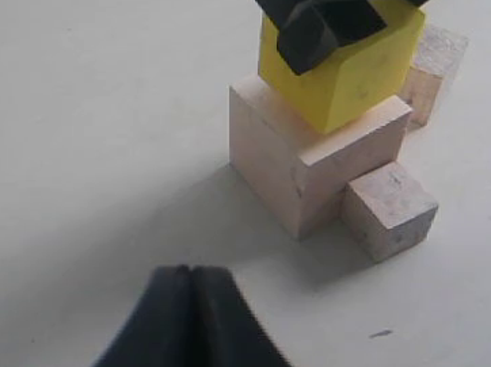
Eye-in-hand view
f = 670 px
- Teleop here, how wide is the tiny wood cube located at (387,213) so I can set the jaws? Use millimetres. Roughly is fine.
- 52 millimeters.
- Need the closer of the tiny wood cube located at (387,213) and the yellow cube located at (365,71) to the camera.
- The yellow cube.
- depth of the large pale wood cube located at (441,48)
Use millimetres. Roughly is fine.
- 477 millimeters.
